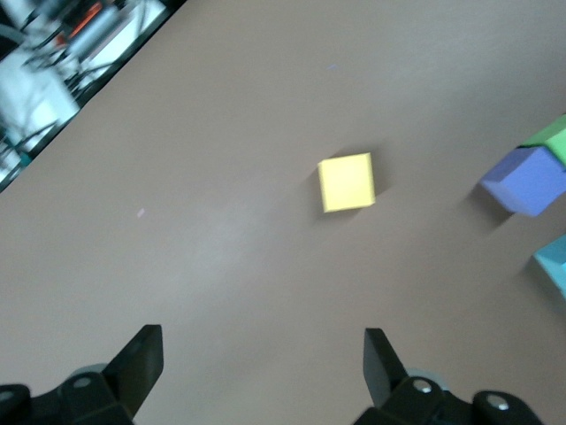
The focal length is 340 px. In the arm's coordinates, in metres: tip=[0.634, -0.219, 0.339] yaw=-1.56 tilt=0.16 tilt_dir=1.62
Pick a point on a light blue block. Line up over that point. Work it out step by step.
Light blue block: at (551, 257)
Where the gripper would land: (315, 236)
Error right in the picture ~ 0.301 m
Error up in the picture ~ -0.023 m
Picture right, in the arm's axes = (cos(yaw), sin(yaw)) = (cos(-1.56), sin(-1.56)) = (0.011, -1.000)
Picture up, in the arm's axes = (-sin(yaw), cos(yaw)) = (1.000, 0.011)
Move = error right * picture right + error up * picture up = 0.301 * (0.011, -1.000) + (-0.023) * (1.000, 0.011) = (-0.020, -0.301) m
Target = tip + move = (0.634, -0.219) + (-0.020, -0.301) = (0.614, -0.520) m
Length of the move = sqrt((-0.020)**2 + (-0.301)**2) = 0.302 m
Lined up before the move (within 0.02 m)? 0.302 >= 0.02, so no
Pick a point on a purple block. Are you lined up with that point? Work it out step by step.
Purple block: at (527, 181)
Where the gripper would land: (315, 236)
Error right in the picture ~ 0.253 m
Error up in the picture ~ 0.074 m
Picture right, in the arm's axes = (cos(yaw), sin(yaw)) = (cos(-1.56), sin(-1.56)) = (0.011, -1.000)
Picture up, in the arm's axes = (-sin(yaw), cos(yaw)) = (1.000, 0.011)
Move = error right * picture right + error up * picture up = 0.253 * (0.011, -1.000) + 0.074 * (1.000, 0.011) = (0.077, -0.252) m
Target = tip + move = (0.634, -0.219) + (0.077, -0.252) = (0.711, -0.471) m
Length of the move = sqrt(0.077**2 + (-0.252)**2) = 0.264 m
Lined up (within 0.02 m)? 0.264 >= 0.02, so no
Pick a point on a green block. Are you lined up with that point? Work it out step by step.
Green block: at (551, 137)
Where the gripper would land: (315, 236)
Error right in the picture ~ 0.278 m
Error up in the picture ~ 0.123 m
Picture right, in the arm's axes = (cos(yaw), sin(yaw)) = (cos(-1.56), sin(-1.56)) = (0.011, -1.000)
Picture up, in the arm's axes = (-sin(yaw), cos(yaw)) = (1.000, 0.011)
Move = error right * picture right + error up * picture up = 0.278 * (0.011, -1.000) + 0.123 * (1.000, 0.011) = (0.126, -0.277) m
Target = tip + move = (0.634, -0.219) + (0.126, -0.277) = (0.760, -0.496) m
Length of the move = sqrt(0.126**2 + (-0.277)**2) = 0.304 m
Lined up (within 0.02 m)? 0.304 >= 0.02, so no
